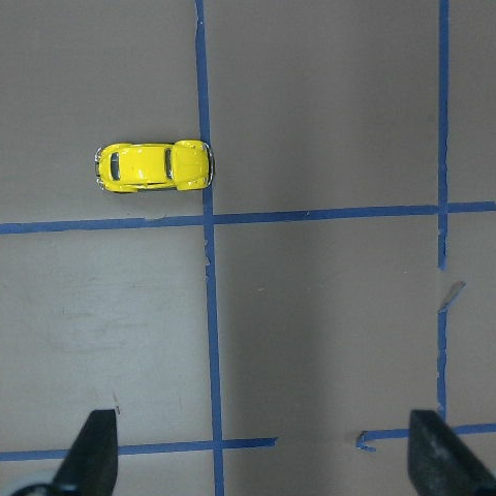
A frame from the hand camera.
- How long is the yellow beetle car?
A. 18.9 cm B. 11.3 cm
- B
